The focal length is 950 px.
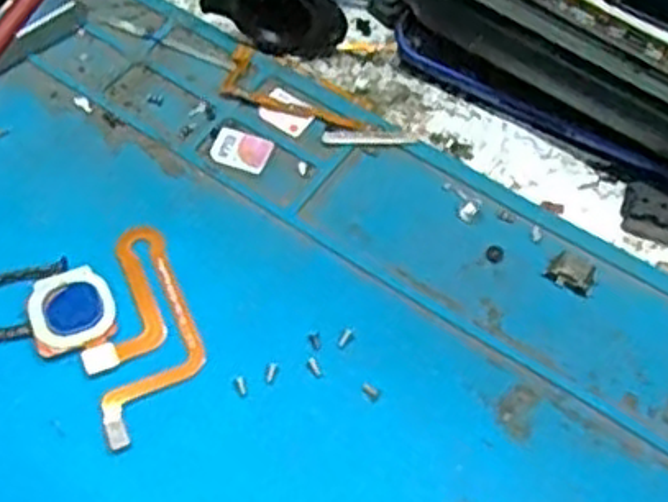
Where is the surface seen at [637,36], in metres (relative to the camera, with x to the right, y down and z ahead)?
(0.054, -0.038, 0.167)

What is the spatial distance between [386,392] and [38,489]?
0.064m

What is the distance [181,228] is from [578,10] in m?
0.090

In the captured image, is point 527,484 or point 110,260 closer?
point 527,484

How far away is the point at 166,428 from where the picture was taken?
17.5 cm

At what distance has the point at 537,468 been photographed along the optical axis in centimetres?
17.0

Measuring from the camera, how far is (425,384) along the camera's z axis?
17.8 cm

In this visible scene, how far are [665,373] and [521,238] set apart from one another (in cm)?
3.7

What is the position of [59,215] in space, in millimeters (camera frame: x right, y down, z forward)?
(-57, -7, 199)

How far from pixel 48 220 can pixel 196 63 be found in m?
0.051

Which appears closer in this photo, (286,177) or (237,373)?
(237,373)

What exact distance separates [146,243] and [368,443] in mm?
61

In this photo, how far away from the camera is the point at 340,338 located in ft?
0.601

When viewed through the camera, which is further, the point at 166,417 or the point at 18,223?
the point at 18,223

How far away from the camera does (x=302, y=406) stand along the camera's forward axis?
6.97 inches

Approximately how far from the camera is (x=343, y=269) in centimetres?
19.2

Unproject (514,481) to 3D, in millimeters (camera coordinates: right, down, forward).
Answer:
(31, 40, 170)

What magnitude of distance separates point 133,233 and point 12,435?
0.046 m

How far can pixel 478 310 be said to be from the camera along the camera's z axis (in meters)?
0.186

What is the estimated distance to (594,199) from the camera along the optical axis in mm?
200

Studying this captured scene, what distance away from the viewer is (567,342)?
7.20 inches
